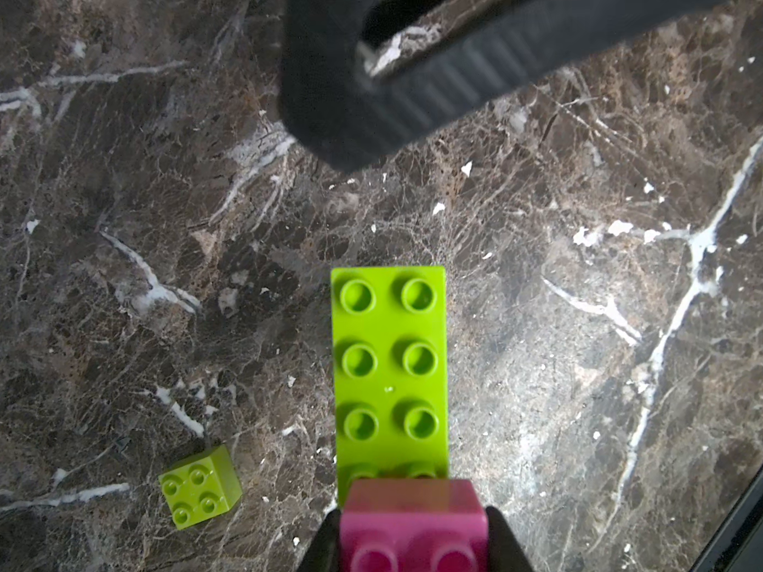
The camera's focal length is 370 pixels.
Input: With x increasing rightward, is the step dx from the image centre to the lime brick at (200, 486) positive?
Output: no
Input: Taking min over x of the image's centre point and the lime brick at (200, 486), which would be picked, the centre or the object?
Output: the object
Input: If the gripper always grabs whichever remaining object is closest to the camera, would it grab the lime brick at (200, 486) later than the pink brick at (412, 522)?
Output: yes
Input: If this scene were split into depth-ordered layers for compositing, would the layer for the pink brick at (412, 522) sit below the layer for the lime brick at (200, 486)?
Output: no
